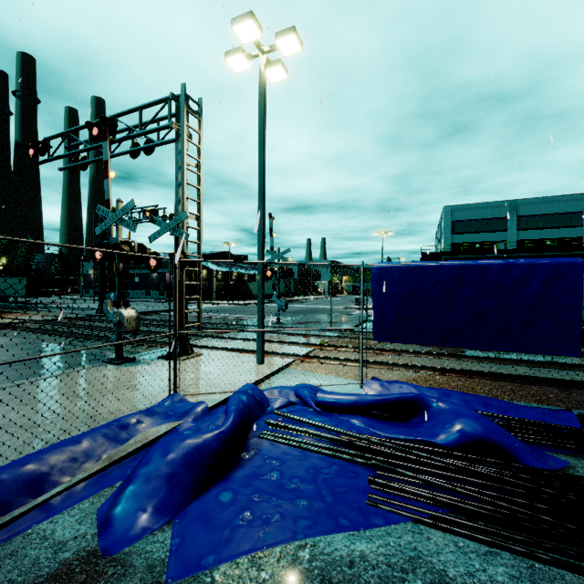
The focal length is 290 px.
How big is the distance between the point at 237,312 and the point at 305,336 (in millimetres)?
18448

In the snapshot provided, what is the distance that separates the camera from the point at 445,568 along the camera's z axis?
2.68 metres

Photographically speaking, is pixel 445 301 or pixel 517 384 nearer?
pixel 445 301

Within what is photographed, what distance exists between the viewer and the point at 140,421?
503 cm

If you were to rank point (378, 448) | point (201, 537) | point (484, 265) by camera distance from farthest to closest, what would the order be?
point (484, 265) > point (378, 448) > point (201, 537)

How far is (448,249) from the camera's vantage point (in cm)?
4353

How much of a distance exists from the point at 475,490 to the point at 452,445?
859mm

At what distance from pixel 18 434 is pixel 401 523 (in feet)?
19.1

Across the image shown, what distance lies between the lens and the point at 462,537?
300 centimetres

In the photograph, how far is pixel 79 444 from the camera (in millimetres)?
4062

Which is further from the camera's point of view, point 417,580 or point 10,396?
point 10,396

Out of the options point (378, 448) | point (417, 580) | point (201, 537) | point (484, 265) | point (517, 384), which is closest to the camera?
point (417, 580)

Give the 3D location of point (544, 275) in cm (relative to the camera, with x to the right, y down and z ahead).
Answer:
(503, -34, 582)

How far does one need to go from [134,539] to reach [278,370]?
602cm

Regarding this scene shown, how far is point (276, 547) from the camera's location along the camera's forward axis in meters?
2.87

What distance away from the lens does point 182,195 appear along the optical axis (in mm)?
9508

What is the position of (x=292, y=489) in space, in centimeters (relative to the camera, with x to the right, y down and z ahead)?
(1, 244, 360)

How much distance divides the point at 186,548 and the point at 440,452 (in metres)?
3.55

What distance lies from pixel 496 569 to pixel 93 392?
24.6ft

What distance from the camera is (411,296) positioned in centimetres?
678

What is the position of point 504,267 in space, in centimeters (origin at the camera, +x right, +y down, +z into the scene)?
(442, -50, 609)

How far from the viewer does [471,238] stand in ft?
140

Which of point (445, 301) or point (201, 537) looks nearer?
point (201, 537)
